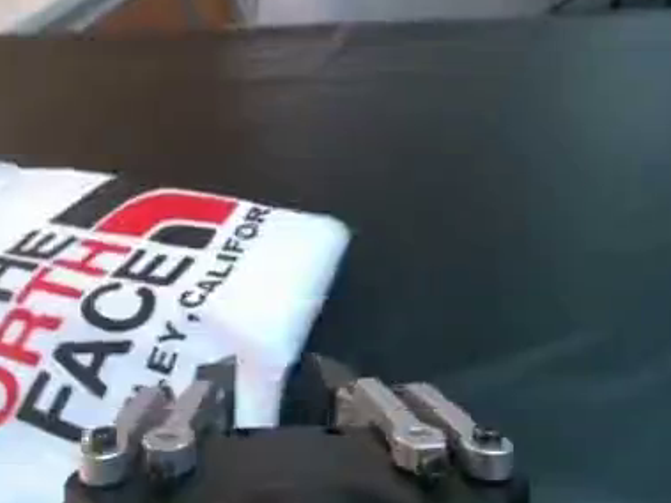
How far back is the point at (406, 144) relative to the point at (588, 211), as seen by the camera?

6.7 cm

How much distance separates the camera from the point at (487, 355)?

25.7 cm

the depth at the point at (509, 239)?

30.7 cm

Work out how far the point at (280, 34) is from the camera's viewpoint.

55.6 cm

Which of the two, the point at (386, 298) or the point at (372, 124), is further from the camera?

the point at (372, 124)

